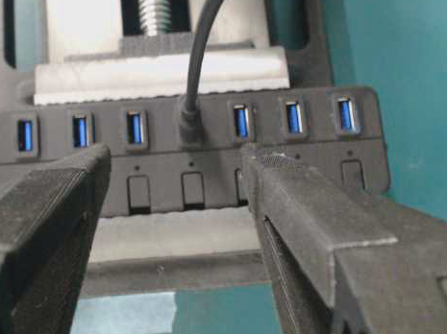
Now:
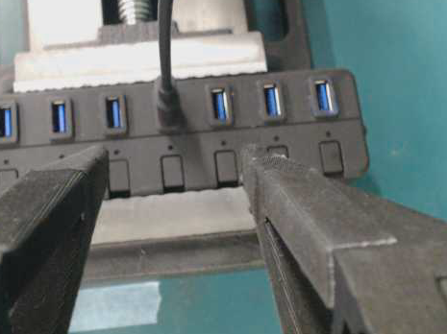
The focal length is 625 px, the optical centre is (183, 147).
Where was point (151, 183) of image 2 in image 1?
[171, 200]
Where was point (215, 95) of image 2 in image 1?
[237, 111]
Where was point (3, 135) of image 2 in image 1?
[24, 149]
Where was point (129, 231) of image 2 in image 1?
[149, 248]
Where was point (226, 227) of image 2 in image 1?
[246, 246]
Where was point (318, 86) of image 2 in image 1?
[341, 104]
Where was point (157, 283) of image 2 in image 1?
[172, 293]
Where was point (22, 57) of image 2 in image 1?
[43, 68]
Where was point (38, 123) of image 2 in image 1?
[59, 137]
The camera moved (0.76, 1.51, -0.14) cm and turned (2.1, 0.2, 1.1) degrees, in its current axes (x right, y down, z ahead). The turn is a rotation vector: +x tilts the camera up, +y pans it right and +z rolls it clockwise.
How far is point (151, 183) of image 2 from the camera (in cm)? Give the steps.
Match in image 1: (171, 200)
Lens distortion: small
Corrected for the turn = (171, 200) rotated by (-2.1, -0.2, -1.1) degrees = (170, 223)
Parallax in y = 223 - 183 = 40 px
Pixels from centre = 223 - 147 = 76 px
Depth = (focal length · move down - pixels from centre · move ahead) / parallax = (625 · 1.51 - 76 · (-0.14)) / 40 = (943.75 - (-10.64)) / 40 = 954.39 / 40 = 23.9 cm
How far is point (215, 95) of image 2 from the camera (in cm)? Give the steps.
Match in image 1: (237, 111)
Lens distortion: small
Corrected for the turn = (237, 111) rotated by (-2.1, -0.2, -1.1) degrees = (234, 133)
Parallax in y = 133 - 95 = 38 px
Pixels from centre = 133 - 147 = -14 px
Depth = (focal length · move down - pixels from centre · move ahead) / parallax = (625 · 1.51 - (-14) · (-0.14)) / 38 = (943.75 - 1.96) / 38 = 941.79 / 38 = 24.8 cm
